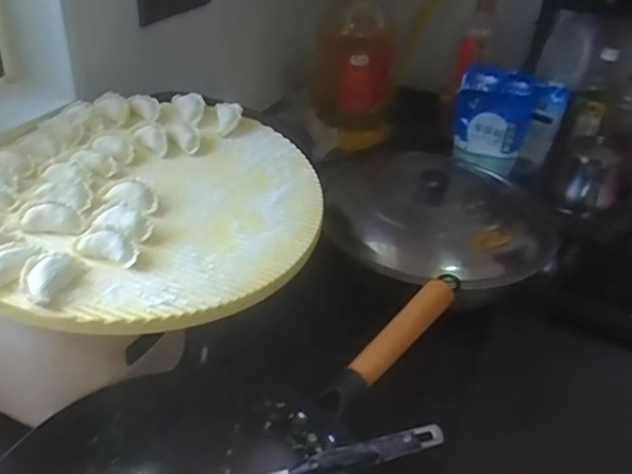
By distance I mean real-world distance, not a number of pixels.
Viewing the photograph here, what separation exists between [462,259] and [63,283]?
48.6 centimetres

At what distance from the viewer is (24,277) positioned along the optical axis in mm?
501

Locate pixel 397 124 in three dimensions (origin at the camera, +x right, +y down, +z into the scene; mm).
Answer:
(171, -236, 1270)

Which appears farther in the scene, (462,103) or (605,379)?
(462,103)

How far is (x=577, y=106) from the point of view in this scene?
43.66 inches

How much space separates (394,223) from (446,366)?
0.39 metres

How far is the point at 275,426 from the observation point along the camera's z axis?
0.60 meters

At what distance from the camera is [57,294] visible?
0.52 metres

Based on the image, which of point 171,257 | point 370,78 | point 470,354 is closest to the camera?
point 171,257

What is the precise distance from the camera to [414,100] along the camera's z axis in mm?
1244

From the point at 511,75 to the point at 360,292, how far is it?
1.762 feet

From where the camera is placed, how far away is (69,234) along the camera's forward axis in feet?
1.92

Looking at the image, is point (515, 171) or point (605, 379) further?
point (515, 171)

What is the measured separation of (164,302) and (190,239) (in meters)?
0.10

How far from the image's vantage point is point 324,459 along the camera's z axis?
0.51 meters

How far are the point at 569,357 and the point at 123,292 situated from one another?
0.72m

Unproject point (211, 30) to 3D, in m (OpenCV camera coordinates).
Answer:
(-0.186, -0.369, 1.059)

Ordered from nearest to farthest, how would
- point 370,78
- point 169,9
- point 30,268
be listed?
point 30,268, point 169,9, point 370,78

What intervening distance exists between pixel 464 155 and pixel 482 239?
0.33 metres

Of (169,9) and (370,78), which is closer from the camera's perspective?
(169,9)

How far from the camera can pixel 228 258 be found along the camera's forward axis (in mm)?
586

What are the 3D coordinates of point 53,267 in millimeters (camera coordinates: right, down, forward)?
(-230, 27, 517)

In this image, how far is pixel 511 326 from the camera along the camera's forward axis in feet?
3.12
